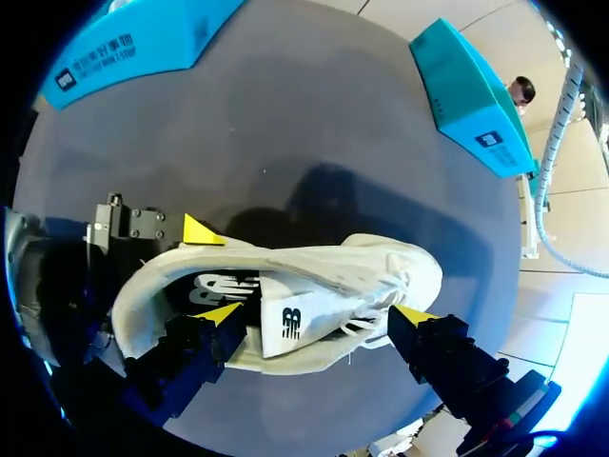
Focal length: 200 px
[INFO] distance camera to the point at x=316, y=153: 8.1 inches
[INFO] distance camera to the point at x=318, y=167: 8.1 inches
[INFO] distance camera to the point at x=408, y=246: 7.3 inches
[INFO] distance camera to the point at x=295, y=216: 7.7 inches
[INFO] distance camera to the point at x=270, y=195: 7.4 inches
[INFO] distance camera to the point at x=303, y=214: 7.9 inches
